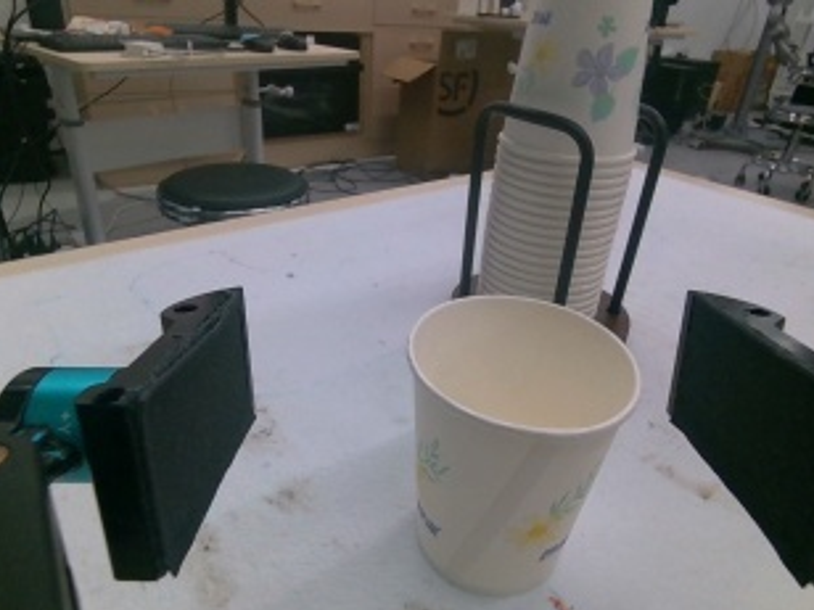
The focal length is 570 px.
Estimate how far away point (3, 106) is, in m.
2.10
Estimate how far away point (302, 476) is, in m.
0.23
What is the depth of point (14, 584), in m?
0.05
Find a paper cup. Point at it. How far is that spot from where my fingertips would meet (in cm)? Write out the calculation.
Where the fingertips would meet: pixel (462, 348), depth ≈ 11.2 cm
Paper cup: pixel (524, 442), depth ≈ 14.4 cm
Forward = object depth − fingertip depth = 14.4 − 11.2 = 3.2 cm
Right of the fingertips ≈ 1.9 cm
Down from the fingertips ≈ 2.6 cm
Straight-line distance = √(forward² + right² + down²) = √(3.2² + 1.9² + 2.6²) = 4.5 cm
